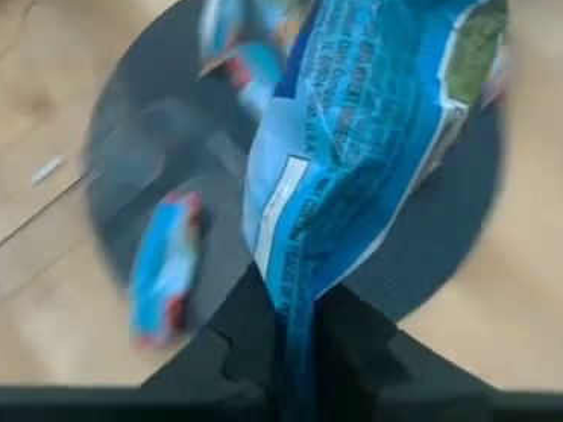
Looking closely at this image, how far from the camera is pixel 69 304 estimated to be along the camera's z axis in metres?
0.44

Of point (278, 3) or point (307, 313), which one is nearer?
point (307, 313)

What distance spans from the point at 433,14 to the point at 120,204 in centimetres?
42.2

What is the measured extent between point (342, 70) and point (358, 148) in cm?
1.3

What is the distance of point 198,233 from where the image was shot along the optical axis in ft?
1.39

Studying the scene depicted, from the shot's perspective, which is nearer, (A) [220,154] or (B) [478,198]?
(B) [478,198]

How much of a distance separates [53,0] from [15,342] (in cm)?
40.9

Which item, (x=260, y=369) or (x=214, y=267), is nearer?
(x=260, y=369)

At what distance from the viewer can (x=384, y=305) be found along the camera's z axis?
1.281 feet

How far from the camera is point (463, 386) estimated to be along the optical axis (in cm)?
6.0

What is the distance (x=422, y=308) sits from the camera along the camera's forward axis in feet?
1.27

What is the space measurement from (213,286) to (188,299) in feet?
0.08

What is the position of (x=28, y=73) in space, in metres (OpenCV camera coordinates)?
(-0.296, -0.161, 0.549)

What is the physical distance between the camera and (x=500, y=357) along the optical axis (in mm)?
367

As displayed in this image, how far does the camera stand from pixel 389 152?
0.261 feet

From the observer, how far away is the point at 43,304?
44.7 centimetres

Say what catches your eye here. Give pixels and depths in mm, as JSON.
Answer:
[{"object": "granola bar", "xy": [369, 117], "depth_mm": 78}]

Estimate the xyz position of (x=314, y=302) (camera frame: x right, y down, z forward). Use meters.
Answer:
(0.005, 0.016, 0.085)
